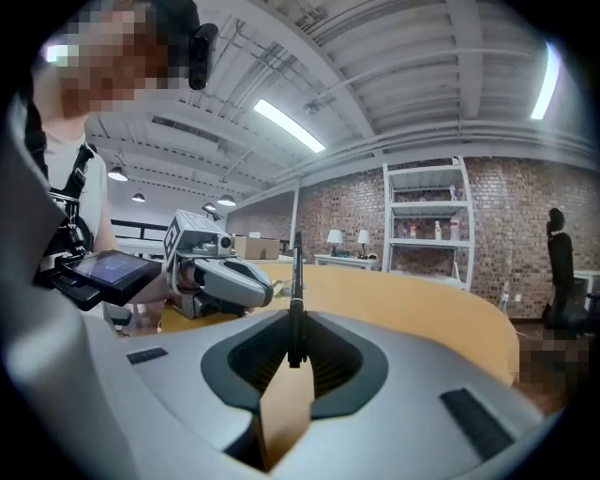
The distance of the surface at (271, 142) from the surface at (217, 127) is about 1.1 m.
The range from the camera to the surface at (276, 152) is 2.7 m.
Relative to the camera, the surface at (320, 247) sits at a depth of 2.8 m.
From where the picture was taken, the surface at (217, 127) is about 1.8 m away.
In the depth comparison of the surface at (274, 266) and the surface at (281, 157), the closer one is the surface at (274, 266).
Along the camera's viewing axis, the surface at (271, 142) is 2.5 m out.
